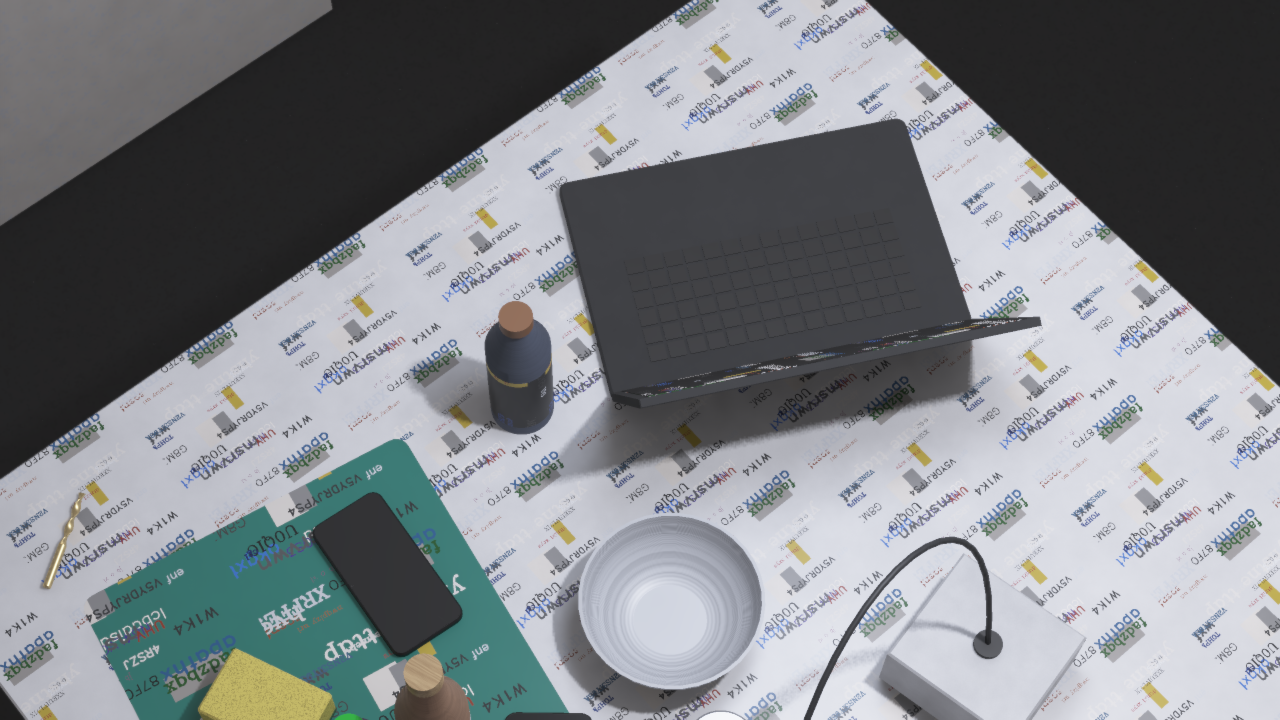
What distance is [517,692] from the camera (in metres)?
1.951

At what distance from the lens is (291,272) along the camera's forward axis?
312.6cm

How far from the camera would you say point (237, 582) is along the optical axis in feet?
6.539

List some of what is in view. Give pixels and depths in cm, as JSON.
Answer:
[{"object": "phone", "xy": [387, 574], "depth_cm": 199.0}, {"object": "bottle", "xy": [519, 370], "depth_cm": 194.8}]

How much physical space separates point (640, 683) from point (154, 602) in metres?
0.444

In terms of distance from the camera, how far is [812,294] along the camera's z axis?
6.953 ft

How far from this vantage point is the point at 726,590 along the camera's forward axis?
198.2cm

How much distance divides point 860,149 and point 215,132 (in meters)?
1.332

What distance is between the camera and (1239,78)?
329.5 cm

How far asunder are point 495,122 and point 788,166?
1.128 metres

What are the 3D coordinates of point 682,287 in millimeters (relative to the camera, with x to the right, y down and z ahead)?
(40, -69, 2119)

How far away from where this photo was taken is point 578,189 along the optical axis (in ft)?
7.110

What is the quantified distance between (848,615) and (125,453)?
675 millimetres

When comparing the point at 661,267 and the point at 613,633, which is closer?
the point at 613,633

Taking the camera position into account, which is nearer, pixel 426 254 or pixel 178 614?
pixel 178 614

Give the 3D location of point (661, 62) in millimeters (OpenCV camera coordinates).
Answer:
(22, -300, 2249)

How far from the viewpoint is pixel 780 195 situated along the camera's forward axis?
2168 mm

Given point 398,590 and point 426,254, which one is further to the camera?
point 426,254
